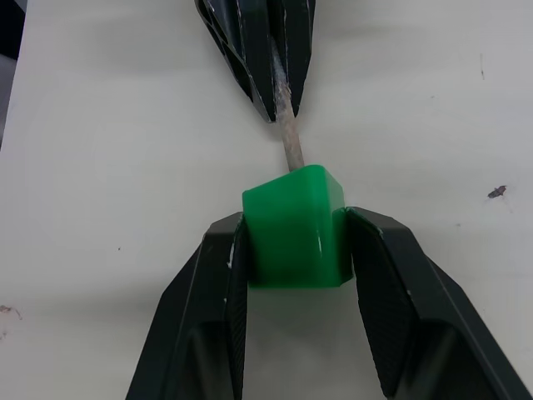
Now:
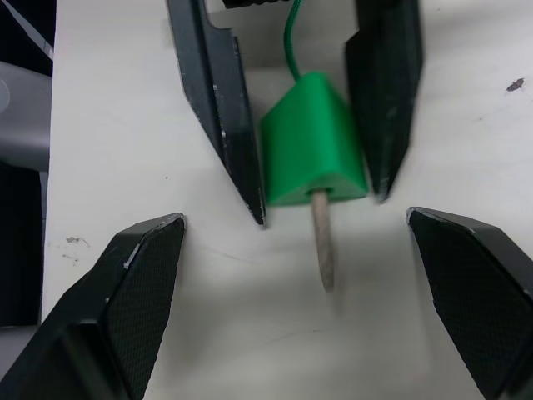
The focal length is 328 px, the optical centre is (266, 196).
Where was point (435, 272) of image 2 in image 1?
on the gripper
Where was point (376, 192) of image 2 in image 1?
moved
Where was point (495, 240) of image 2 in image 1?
on the gripper
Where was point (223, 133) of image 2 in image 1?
moved
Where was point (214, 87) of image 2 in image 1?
moved
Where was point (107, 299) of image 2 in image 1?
on the gripper
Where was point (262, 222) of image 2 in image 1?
moved
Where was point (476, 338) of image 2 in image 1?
on the gripper
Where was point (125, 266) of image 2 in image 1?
on the gripper
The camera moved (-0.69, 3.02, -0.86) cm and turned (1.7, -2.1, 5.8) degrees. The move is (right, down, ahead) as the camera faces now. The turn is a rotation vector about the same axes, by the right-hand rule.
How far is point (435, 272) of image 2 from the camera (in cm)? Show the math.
In image 1: it moves with the camera, so can't triangulate
Estimated depth ≈ 8.4 cm
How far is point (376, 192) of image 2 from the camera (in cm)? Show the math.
In image 1: it moved, so can't triangulate
Estimated depth ≈ 9.6 cm
